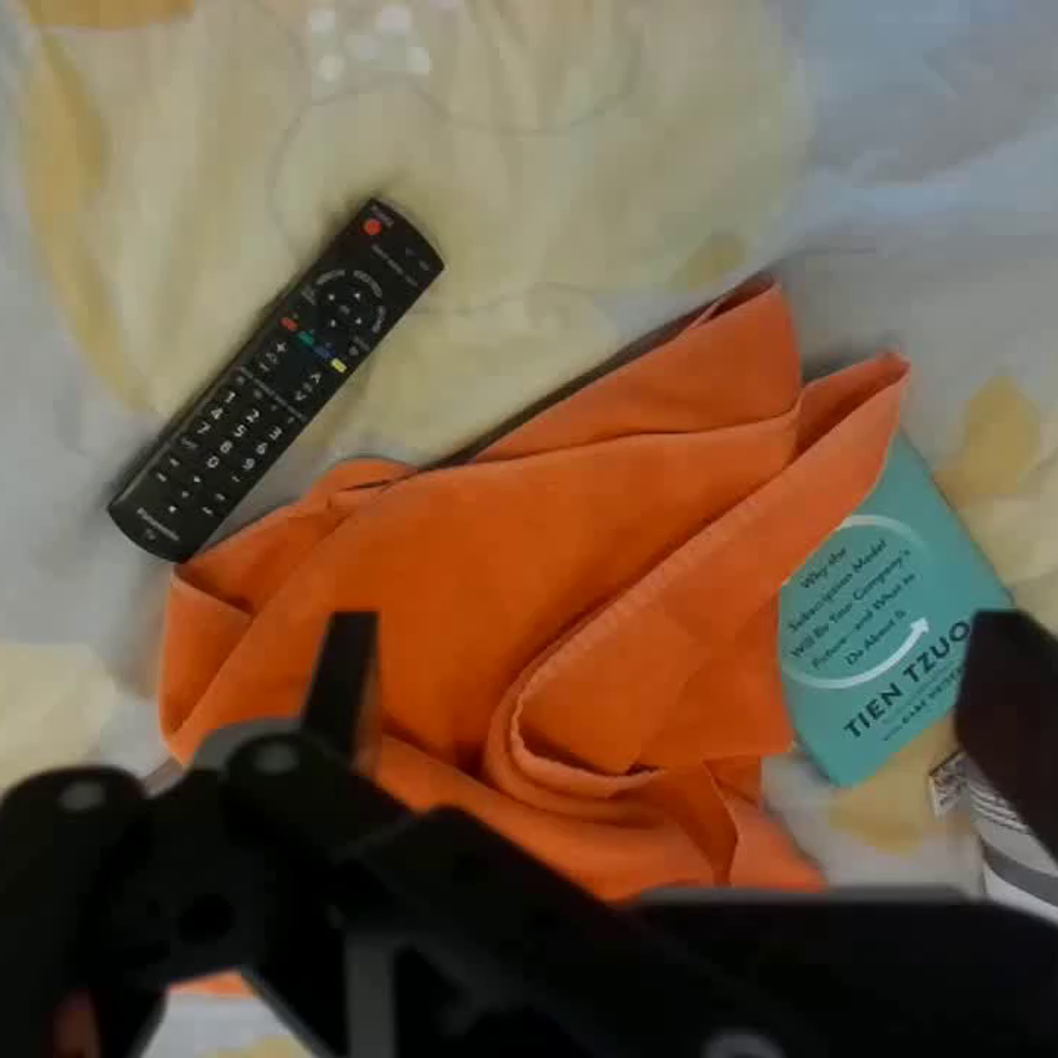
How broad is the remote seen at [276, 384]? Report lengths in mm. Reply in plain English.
To fit around the remote seen at [276, 384], the fingers should spread 49 mm.
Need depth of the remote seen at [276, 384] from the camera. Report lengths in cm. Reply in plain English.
The distance between the lens and the remote seen at [276, 384] is 52.9 cm.
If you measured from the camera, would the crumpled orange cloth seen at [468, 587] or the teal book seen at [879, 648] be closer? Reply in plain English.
Of the teal book seen at [879, 648] and the crumpled orange cloth seen at [468, 587], the one nearer the lens is the crumpled orange cloth.
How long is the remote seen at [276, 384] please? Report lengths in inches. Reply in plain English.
Physically, the remote seen at [276, 384] is about 8.3 in in length.
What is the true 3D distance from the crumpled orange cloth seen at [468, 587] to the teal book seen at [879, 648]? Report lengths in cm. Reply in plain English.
The actual distance between the crumpled orange cloth seen at [468, 587] and the teal book seen at [879, 648] is close to 26.7 cm.
